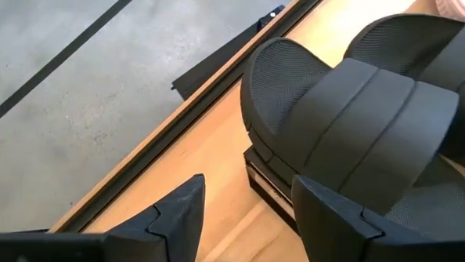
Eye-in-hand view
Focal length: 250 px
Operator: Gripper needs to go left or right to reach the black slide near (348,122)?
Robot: Right.
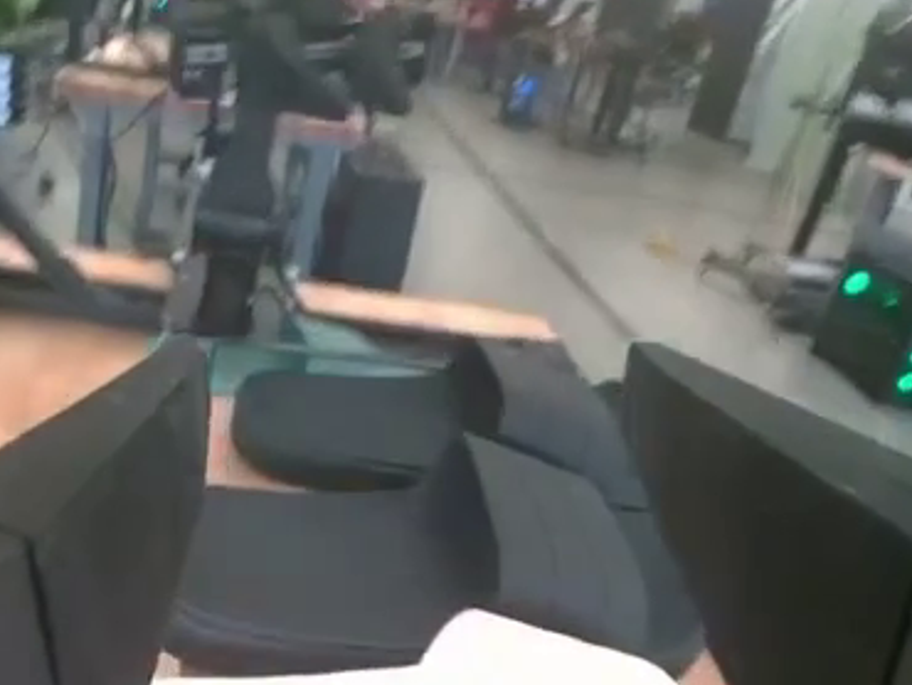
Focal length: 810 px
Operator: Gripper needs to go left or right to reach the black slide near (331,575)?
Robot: Left.
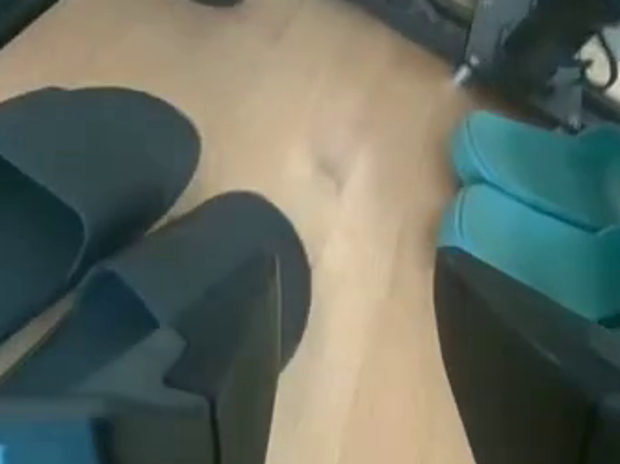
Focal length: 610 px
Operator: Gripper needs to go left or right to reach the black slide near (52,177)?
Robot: Left.
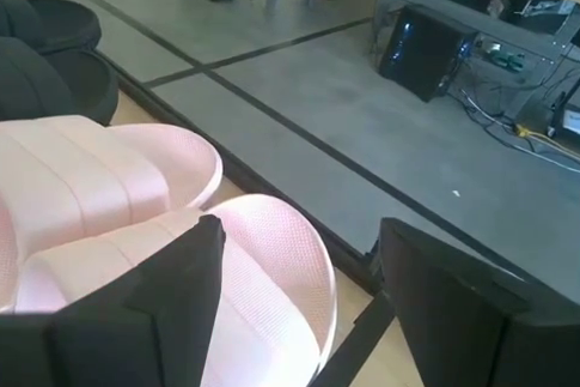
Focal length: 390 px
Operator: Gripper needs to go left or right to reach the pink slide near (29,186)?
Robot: Left.
